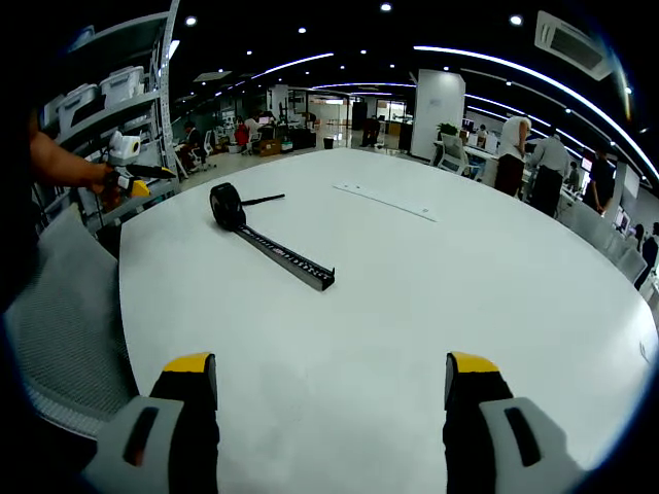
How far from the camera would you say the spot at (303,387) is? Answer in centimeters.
The depth is 17 centimeters.
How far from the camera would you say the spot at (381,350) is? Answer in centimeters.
The depth is 21 centimeters.
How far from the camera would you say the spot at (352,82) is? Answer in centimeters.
The depth is 504 centimeters.
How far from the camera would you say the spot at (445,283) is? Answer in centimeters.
The depth is 29 centimeters.
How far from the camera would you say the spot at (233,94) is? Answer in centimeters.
The depth is 471 centimeters.
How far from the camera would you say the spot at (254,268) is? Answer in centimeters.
The depth is 31 centimeters.
